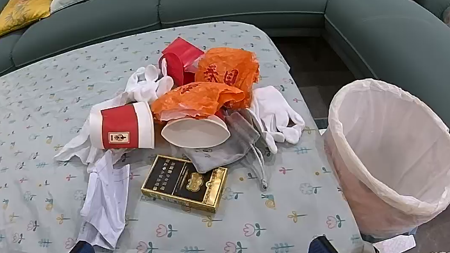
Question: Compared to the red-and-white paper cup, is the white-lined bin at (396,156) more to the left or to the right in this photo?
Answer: Right

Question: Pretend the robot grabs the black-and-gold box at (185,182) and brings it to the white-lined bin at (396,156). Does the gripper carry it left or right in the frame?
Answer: Right

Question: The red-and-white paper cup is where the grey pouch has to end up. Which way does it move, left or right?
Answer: Left

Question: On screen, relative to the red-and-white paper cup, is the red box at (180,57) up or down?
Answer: Up

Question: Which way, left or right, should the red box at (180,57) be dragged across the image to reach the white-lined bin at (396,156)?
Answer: Right

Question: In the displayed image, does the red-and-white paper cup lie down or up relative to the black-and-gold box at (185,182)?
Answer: Up

